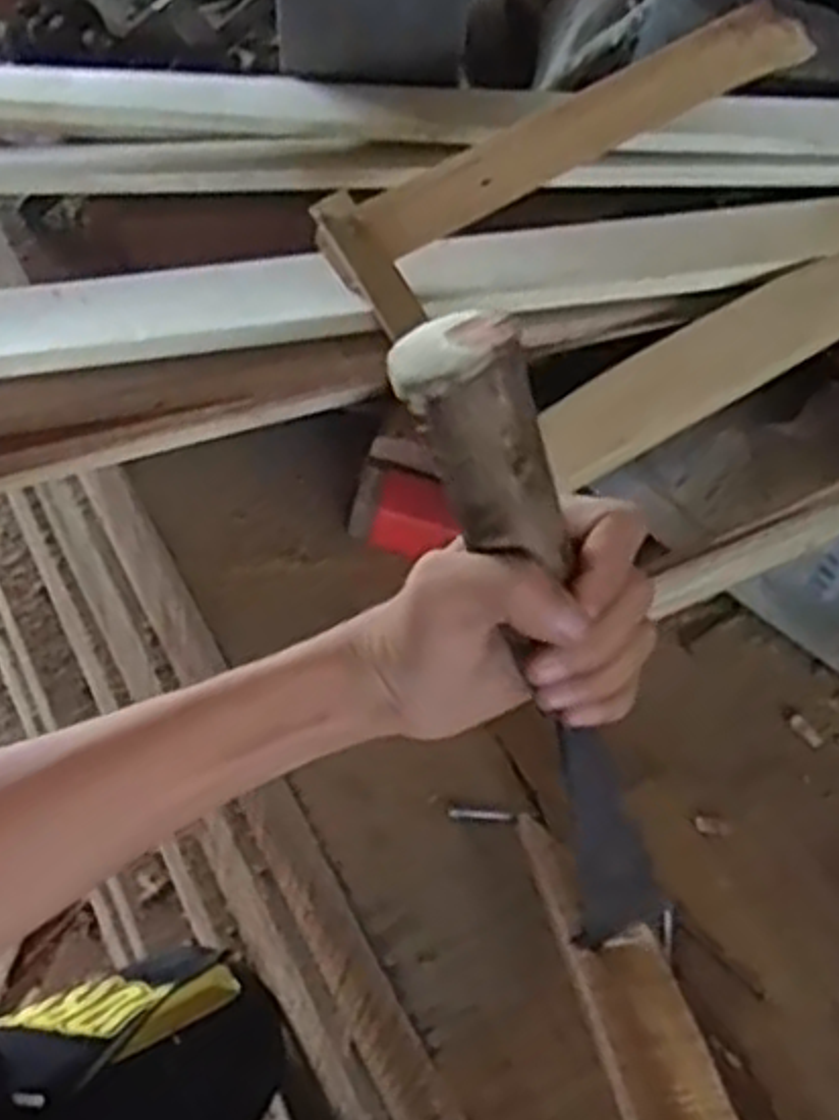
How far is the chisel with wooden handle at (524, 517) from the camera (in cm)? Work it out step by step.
Endpoints: (438, 317), (645, 930)
True size ≈ 21.1 cm
Apparent size = √((645 - 438)² + (930 - 317)²) = 647 px
Focal length ≈ 1180 px
Depth = focal length × true size / apparent size = 1180 × 21.1 / 647 = 38.5 cm
